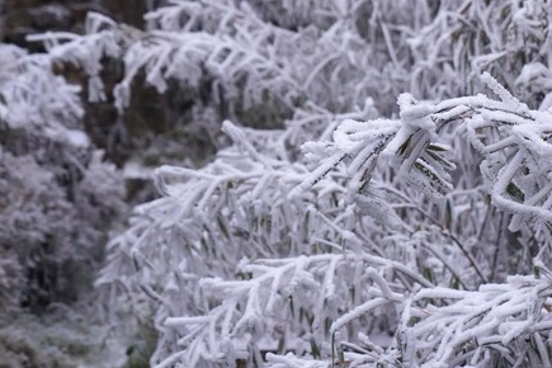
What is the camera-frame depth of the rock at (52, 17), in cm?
632.0
